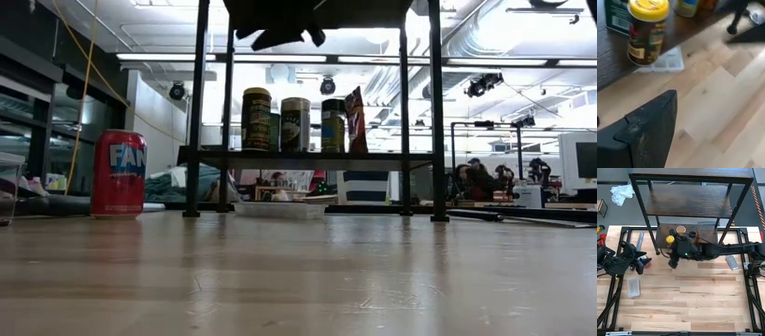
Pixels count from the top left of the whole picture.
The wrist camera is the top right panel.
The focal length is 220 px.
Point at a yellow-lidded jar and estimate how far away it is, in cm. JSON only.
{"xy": [647, 25], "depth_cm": 27.6}
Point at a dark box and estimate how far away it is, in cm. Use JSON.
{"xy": [616, 5], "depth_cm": 32.8}
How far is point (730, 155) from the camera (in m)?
0.412
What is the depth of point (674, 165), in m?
0.374
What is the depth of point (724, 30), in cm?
62.2
